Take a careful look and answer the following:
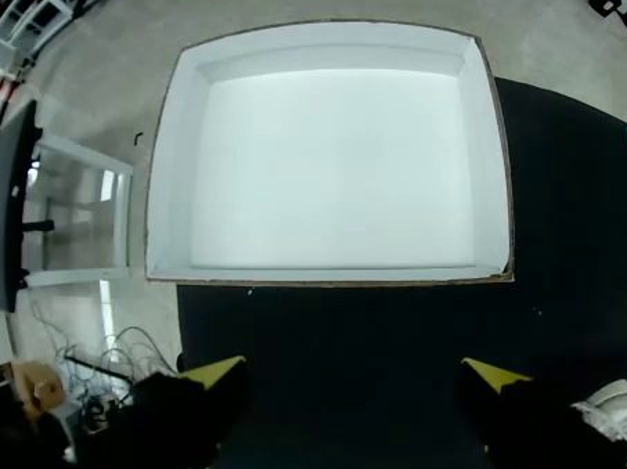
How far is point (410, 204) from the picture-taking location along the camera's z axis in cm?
34.5

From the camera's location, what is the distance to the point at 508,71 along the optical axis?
3.484 feet

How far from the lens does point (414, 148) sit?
1.145 ft

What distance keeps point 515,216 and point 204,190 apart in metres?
0.427

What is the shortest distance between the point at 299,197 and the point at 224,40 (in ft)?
0.761

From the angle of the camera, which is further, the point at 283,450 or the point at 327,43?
the point at 283,450

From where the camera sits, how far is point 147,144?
132.2 cm

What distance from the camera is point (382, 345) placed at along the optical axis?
337mm

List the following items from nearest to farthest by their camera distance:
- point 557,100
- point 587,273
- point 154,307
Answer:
1. point 587,273
2. point 557,100
3. point 154,307

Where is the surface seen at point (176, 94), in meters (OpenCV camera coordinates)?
(-0.177, -0.179, 0.311)

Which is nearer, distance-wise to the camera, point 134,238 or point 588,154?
point 588,154

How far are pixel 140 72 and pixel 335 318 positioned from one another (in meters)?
1.924

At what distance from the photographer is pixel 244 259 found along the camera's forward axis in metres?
0.369

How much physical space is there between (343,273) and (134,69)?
6.524 feet

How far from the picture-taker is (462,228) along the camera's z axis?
0.333 m

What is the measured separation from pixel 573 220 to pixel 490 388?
424mm

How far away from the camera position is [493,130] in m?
0.255

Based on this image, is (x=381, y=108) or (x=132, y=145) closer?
(x=381, y=108)

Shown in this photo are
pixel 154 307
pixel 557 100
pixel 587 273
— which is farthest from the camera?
pixel 154 307

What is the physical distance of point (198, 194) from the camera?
38.5cm

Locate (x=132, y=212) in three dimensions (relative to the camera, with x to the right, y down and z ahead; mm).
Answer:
(-949, -136, 1307)

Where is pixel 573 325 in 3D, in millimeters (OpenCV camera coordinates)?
(393, 131, 295)

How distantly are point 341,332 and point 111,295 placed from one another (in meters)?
1.521
